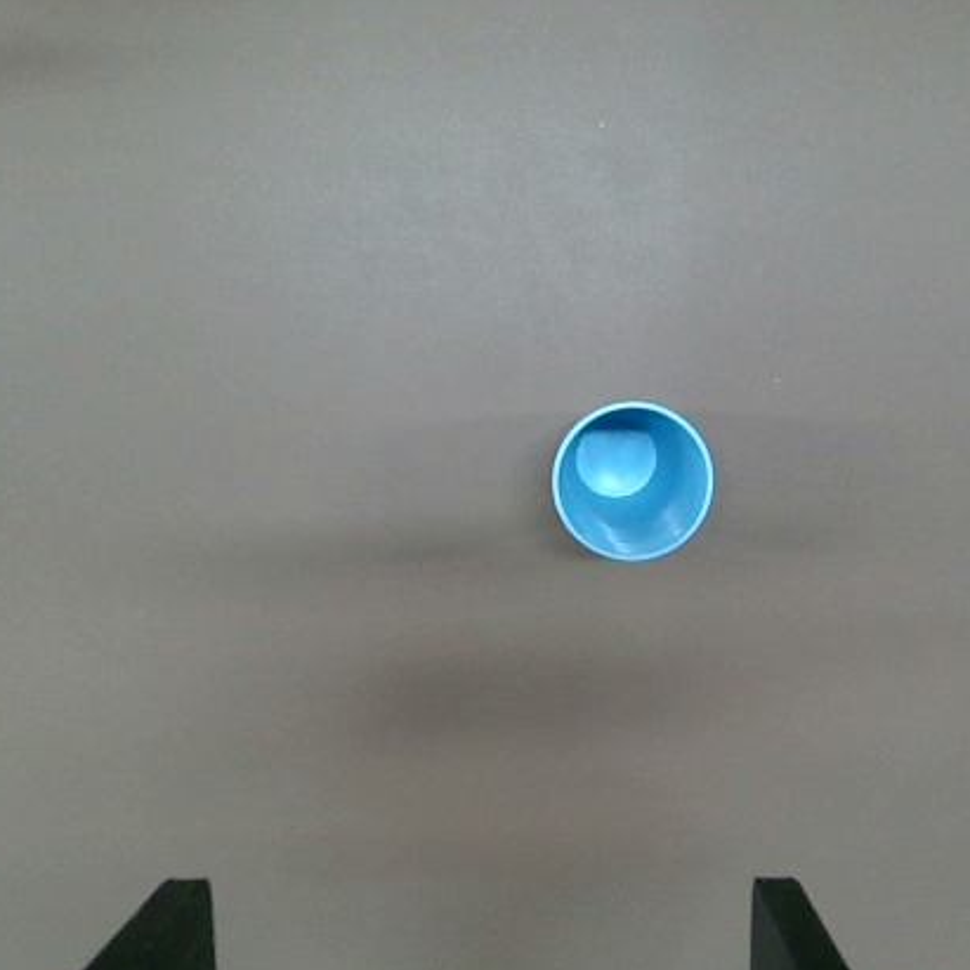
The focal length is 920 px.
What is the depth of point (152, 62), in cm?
48.5
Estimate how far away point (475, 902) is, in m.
0.600
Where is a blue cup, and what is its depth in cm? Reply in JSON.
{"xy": [633, 473], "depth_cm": 53.3}
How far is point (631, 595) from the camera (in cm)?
56.0
